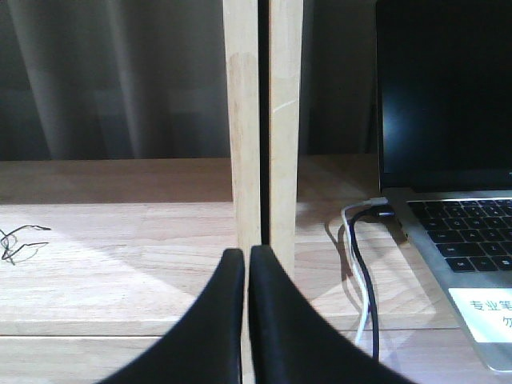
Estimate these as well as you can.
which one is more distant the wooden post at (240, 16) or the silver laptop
It would be the silver laptop.
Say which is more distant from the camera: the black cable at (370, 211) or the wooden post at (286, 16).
The black cable, it's more distant.
